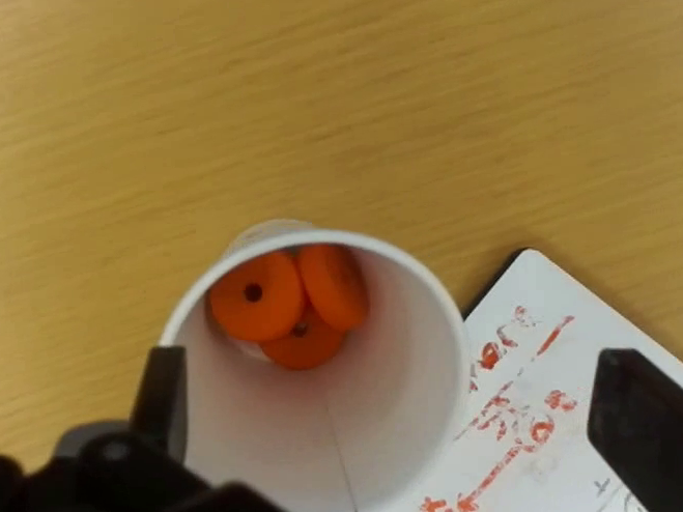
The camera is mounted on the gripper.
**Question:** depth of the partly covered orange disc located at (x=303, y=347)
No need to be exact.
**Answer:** 31 cm.

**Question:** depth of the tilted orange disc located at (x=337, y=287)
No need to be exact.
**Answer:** 30 cm.

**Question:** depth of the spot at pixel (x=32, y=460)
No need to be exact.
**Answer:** 32 cm.

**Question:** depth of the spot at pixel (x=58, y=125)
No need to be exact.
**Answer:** 29 cm.

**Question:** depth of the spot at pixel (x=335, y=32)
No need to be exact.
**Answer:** 30 cm.

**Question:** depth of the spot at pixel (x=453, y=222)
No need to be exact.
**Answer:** 32 cm.

